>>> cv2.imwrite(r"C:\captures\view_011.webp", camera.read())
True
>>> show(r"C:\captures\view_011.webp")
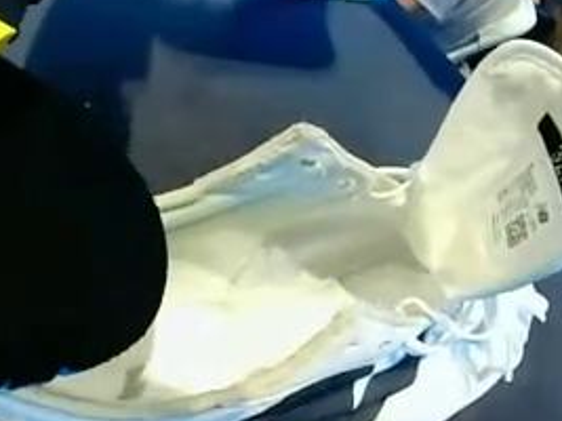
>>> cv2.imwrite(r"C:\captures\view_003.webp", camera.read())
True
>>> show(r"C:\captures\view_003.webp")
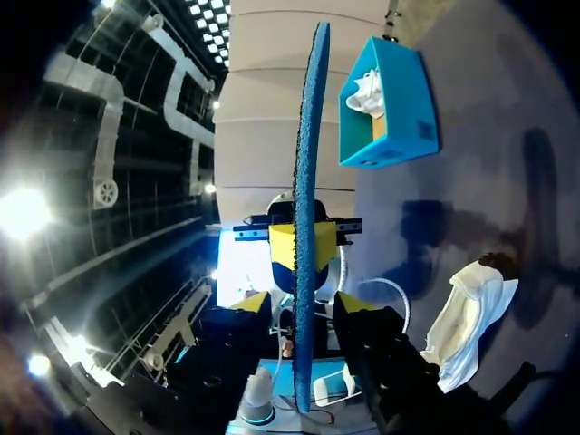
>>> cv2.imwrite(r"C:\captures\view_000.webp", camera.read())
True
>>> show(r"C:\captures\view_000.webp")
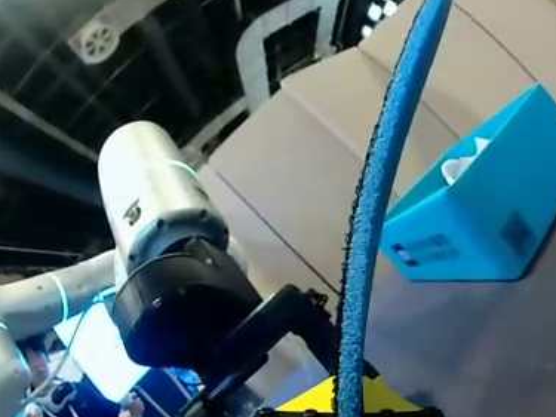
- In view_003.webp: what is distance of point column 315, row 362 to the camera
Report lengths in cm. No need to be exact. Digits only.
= 221
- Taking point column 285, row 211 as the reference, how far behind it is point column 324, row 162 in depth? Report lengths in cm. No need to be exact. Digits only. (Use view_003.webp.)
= 161
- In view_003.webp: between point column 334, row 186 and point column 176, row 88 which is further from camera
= point column 176, row 88
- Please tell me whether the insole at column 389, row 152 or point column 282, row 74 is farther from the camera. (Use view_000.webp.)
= point column 282, row 74
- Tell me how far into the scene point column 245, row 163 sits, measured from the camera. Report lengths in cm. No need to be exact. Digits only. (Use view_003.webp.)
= 178
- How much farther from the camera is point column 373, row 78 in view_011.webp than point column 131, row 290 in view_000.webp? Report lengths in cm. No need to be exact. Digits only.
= 25
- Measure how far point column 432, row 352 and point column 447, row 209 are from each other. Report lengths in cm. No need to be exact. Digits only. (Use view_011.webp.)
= 6
